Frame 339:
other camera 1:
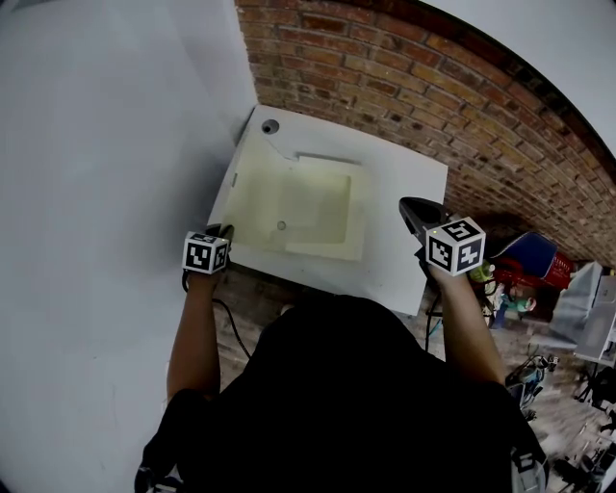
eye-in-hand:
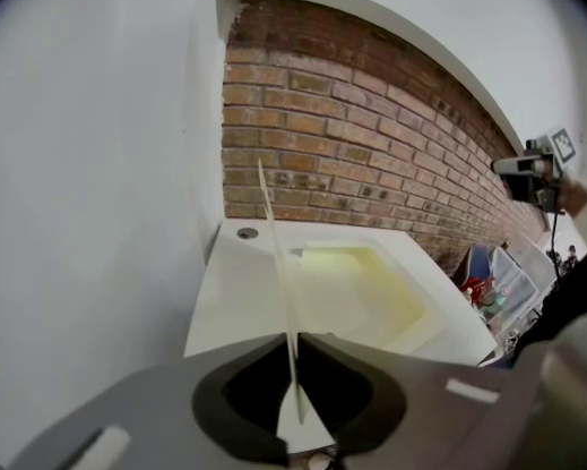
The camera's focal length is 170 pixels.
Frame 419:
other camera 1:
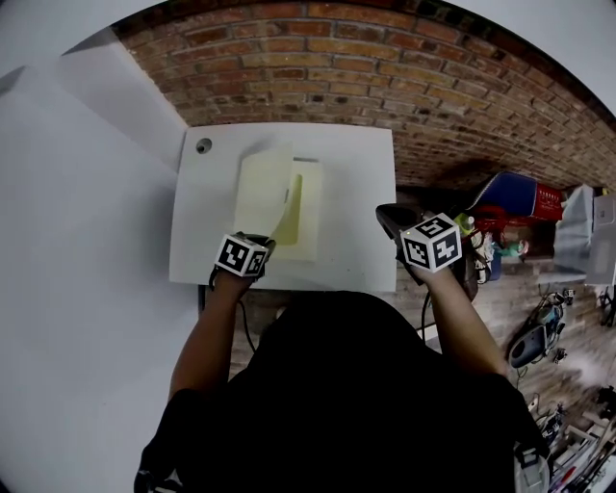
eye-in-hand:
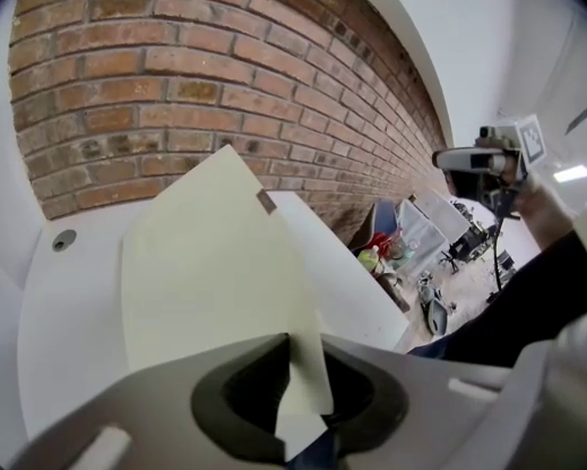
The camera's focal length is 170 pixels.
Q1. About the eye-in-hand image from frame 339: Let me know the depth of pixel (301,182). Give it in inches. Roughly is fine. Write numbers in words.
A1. twenty-two inches

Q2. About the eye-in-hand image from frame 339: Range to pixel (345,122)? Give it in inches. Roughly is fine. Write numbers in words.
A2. eighteen inches

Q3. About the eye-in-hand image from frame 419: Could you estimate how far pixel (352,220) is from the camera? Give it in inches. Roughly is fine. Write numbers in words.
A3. forty-seven inches

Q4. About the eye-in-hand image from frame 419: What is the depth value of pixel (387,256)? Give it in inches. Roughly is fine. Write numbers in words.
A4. forty-one inches

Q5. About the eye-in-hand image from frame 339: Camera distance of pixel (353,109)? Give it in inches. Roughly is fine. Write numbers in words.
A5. eighteen inches

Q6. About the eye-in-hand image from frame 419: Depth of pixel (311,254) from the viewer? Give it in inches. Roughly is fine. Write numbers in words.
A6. seventeen inches

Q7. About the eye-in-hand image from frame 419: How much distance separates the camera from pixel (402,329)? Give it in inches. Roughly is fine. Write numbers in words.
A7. fourteen inches

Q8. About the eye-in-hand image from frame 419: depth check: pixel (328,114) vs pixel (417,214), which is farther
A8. pixel (417,214)

